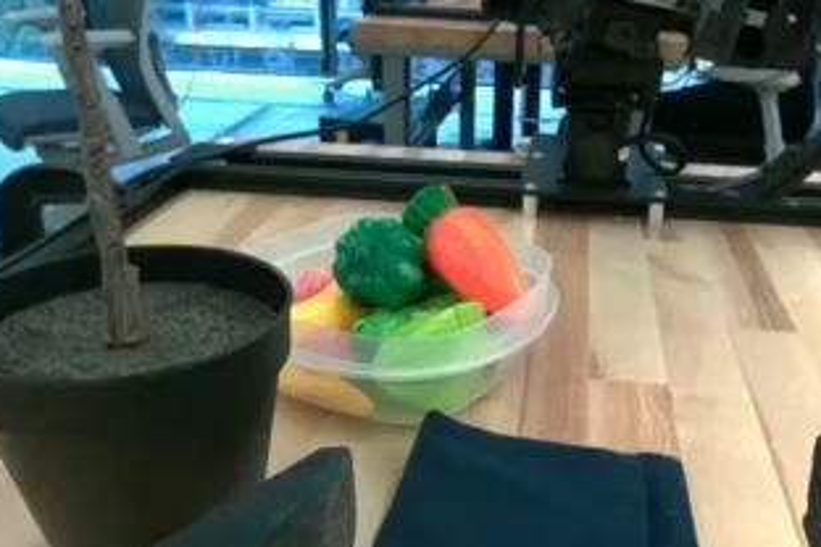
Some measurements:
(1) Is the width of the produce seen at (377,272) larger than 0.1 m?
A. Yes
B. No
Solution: B.
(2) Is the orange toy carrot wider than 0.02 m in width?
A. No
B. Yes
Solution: B.
